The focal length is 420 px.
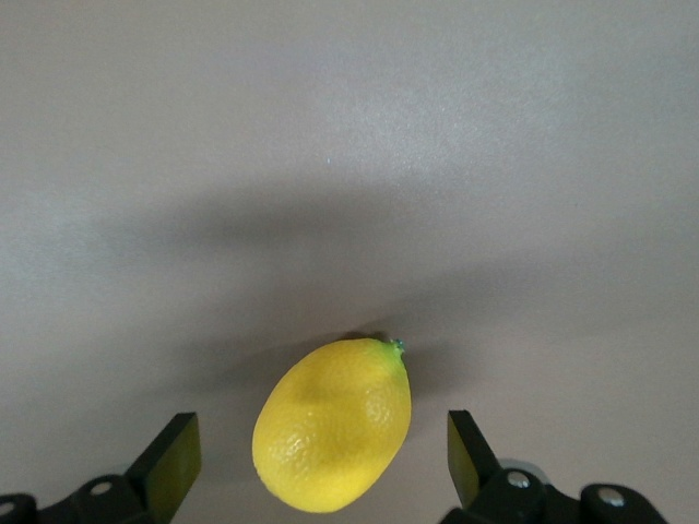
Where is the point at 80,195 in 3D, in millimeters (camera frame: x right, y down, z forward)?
(-139, -35, 215)

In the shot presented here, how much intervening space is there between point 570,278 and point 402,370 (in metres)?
0.101

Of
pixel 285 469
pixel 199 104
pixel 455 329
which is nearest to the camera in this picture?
pixel 285 469

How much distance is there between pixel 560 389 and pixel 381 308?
0.110 metres

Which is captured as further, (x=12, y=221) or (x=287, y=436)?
(x=12, y=221)

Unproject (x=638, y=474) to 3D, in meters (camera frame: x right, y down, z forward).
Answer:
(0.165, 0.122, 0.241)

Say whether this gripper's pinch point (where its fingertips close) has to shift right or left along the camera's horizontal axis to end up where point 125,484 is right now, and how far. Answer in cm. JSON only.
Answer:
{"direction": "left", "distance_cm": 4.7}

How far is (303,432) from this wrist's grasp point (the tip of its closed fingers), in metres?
0.024

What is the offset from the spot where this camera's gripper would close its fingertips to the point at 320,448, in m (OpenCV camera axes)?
(-0.003, 0.018, 0.014)

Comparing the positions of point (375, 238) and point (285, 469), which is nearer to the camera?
point (285, 469)

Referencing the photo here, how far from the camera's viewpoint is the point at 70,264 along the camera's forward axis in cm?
22.2

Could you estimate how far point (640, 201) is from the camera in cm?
21.2

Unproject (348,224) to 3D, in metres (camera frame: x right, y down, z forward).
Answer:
(-0.002, -0.020, 0.216)

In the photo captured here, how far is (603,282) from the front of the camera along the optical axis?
0.221 meters

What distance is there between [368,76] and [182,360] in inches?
7.00

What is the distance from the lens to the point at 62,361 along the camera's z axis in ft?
0.762

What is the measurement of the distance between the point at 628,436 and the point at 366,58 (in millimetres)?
249

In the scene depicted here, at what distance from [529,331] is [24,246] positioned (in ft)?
0.890

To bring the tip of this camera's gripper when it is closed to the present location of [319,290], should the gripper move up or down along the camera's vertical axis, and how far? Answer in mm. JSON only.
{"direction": "up", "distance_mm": 45}

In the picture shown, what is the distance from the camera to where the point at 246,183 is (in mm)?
213

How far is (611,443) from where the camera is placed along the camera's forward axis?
0.238m

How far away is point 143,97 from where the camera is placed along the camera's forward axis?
0.205m

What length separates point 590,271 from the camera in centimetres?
22.0

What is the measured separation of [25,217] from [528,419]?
29.1 centimetres

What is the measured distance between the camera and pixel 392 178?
8.34 inches

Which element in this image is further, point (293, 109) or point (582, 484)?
point (582, 484)

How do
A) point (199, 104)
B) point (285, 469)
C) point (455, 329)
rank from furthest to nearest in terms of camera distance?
1. point (455, 329)
2. point (199, 104)
3. point (285, 469)
